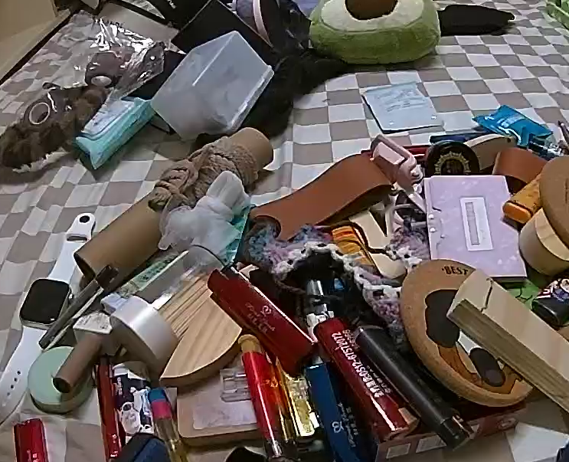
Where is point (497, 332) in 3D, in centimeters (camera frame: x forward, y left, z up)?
(21.9, -10.8, -5.0)

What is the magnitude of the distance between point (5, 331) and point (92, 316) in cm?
9.1

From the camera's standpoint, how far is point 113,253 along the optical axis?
0.335 m

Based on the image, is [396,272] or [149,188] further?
[149,188]

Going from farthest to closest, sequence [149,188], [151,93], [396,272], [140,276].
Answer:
[151,93] > [149,188] > [140,276] > [396,272]

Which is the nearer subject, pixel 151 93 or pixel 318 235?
pixel 318 235

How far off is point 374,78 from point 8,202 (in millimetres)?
450

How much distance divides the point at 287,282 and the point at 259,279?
1.9 cm

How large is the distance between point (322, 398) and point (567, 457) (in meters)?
0.160

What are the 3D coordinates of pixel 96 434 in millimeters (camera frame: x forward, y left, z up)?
(257, 122, -120)

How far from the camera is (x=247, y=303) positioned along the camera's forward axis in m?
0.276

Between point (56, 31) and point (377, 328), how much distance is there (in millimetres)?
997

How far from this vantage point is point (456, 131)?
1.491 ft

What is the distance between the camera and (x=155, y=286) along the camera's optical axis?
0.299 meters

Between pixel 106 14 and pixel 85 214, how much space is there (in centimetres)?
35.1

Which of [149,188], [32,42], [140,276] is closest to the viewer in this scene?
[140,276]

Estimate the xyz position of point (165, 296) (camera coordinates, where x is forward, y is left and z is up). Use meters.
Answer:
(0.298, 0.078, -0.041)

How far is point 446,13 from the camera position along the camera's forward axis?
0.657m

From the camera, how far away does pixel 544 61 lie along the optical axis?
22.18 inches

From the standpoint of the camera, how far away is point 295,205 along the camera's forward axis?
0.358 meters

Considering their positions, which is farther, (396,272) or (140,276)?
(140,276)

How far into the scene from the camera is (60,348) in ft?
0.991

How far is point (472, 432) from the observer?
0.677 feet
